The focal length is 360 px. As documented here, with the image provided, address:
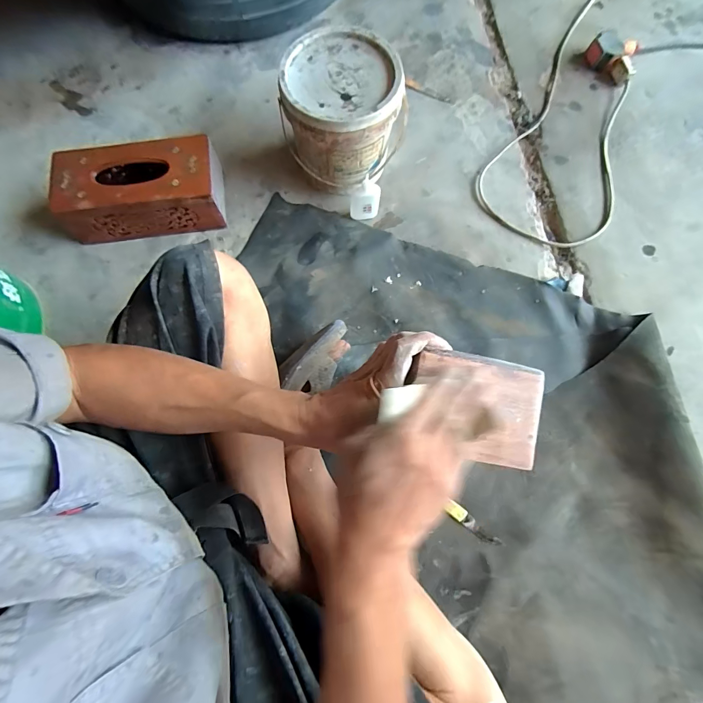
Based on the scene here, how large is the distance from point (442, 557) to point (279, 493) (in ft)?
0.864

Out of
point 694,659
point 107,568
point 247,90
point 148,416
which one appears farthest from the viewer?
point 247,90

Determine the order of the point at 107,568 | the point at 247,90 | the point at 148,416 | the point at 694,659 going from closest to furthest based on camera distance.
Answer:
the point at 107,568
the point at 148,416
the point at 694,659
the point at 247,90

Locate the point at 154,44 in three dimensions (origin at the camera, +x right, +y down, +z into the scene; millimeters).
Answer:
(-432, -675, 794)

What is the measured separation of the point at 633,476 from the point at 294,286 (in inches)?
24.19

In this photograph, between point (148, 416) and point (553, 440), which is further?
point (553, 440)

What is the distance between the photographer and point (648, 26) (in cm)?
81.5

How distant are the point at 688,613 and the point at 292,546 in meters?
0.546

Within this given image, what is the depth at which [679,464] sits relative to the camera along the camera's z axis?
541 millimetres

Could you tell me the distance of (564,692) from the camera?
0.466 meters

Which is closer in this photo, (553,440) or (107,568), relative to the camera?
(107,568)

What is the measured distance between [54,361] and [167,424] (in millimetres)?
106

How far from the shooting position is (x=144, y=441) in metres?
0.395

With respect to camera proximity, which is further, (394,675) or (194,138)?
(194,138)

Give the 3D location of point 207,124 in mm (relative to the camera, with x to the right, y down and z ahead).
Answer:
(-294, -463, 736)

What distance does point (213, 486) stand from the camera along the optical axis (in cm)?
40.4

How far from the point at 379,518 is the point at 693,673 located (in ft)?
1.861

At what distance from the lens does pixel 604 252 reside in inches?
26.47

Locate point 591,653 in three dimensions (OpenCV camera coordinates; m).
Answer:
(0.319, 0.401, 0.480)

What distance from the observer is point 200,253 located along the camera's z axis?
0.389m

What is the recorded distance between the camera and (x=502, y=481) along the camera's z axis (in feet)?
1.808

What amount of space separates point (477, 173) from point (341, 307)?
390mm

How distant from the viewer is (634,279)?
2.173ft
